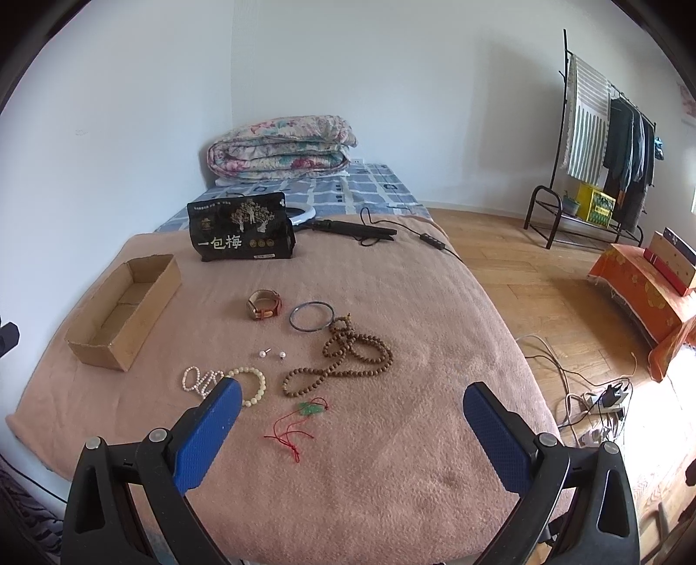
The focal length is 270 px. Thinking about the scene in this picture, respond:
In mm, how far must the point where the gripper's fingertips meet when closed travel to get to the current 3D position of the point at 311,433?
185

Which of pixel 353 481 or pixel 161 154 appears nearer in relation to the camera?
pixel 353 481

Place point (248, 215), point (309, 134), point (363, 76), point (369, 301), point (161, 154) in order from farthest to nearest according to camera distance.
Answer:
point (363, 76) → point (309, 134) → point (161, 154) → point (248, 215) → point (369, 301)

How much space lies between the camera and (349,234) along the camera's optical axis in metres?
0.652

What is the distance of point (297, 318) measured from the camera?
0.416 m

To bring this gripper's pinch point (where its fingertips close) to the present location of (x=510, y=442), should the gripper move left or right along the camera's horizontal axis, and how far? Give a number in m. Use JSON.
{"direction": "right", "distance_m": 0.050}

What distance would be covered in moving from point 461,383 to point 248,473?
0.282 m

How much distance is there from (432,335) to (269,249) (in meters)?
0.374

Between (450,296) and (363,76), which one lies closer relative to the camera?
(450,296)

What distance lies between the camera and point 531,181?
1.650m

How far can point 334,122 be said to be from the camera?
105.7 cm

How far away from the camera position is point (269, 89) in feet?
4.093

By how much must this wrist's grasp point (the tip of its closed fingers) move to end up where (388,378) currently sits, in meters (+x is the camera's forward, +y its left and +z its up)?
(0.202, -0.049, -0.062)

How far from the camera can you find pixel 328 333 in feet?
1.291

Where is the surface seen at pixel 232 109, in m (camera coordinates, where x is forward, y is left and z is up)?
(1.299, 0.769, 1.266)

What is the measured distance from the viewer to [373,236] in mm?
639

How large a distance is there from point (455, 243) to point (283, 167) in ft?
3.299

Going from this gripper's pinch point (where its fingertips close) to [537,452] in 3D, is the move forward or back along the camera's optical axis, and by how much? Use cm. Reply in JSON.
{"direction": "back", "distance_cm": 7.2}

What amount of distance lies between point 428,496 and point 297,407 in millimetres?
181

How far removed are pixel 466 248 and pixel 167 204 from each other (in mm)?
1489

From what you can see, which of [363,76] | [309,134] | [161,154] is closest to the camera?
[161,154]

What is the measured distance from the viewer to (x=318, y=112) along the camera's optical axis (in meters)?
1.388

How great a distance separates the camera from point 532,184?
1.665 meters

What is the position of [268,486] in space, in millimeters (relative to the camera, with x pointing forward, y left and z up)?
(219, 84, -190)

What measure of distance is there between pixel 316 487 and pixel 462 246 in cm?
143.5

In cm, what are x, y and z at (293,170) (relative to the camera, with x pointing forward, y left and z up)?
(119.9, 27.9, 65.4)
